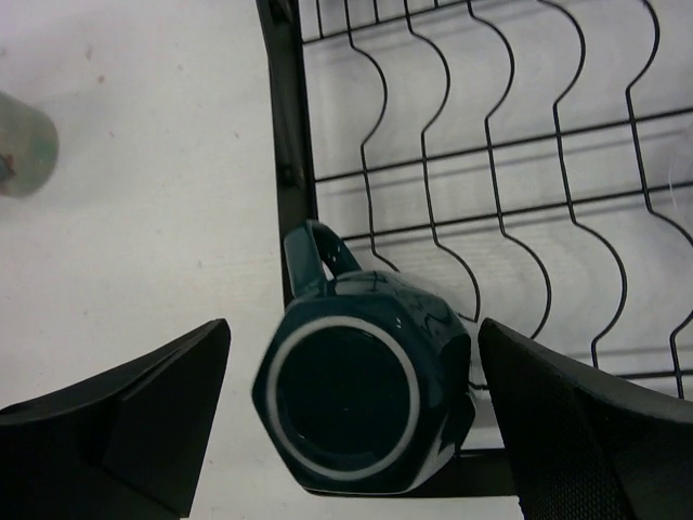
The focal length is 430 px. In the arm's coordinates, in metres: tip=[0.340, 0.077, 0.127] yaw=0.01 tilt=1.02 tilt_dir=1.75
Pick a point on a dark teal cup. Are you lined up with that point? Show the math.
Dark teal cup: at (362, 398)
Where the gripper would land if it went straight down: (351, 318)
Offset right in the picture ≈ 0.007 m
Offset up in the picture ≈ -0.025 m
Picture right, in the arm's axes = (cos(yaw), sin(yaw)) = (cos(0.01), sin(0.01)) = (1.000, 0.010)
Picture up, in the arm's axes = (-sin(yaw), cos(yaw)) = (-0.010, 1.000)
Move = offset right × picture right + offset up × picture up = 0.007 × (1.000, 0.010) + (-0.025) × (-0.010, 1.000) = (0.007, -0.025) m
New position = tip + move = (0.340, 0.077) + (0.007, -0.025) = (0.347, 0.052) m
Length of the move = √(0.007² + (-0.025)²) = 0.026 m
Lined up (within 0.02 m)? 0.026 ≥ 0.02, so no
